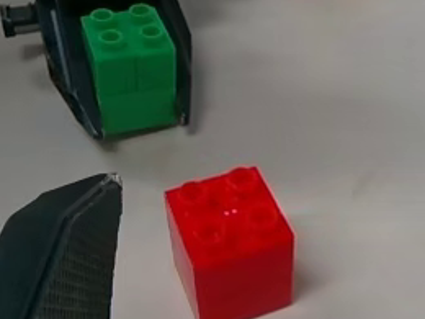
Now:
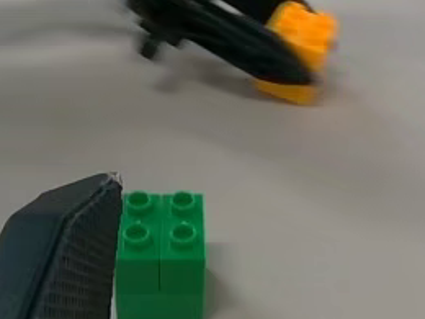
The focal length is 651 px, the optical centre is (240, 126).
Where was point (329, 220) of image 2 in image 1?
[312, 59]
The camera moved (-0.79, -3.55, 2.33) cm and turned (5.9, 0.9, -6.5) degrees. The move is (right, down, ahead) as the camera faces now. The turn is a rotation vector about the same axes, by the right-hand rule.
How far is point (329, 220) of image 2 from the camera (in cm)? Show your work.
In image 1: (312, 59)
Lens distortion: small
Without the rotation = (312, 59) rotated by (-5.9, -0.9, 6.5) degrees = (305, 134)
Disparity in y = 134 - 220 = -86 px
Pixels from centre = 134 - 126 = 8 px
Depth = (focal length · move down - pixels from centre · move ahead) / disparity = (651 · (-3.55) - 8 · 2.33) / (-86) = (-2311.05 - 18.64) / (-86) = -2329.69 / (-86) = 27.1 cm
